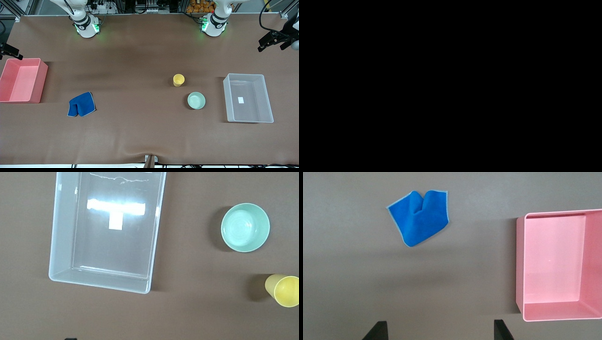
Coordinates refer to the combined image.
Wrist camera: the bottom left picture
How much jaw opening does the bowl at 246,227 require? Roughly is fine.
12 cm.
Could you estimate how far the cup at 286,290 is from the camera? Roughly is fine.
61 cm.
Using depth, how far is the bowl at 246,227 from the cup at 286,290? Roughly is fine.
19 cm.
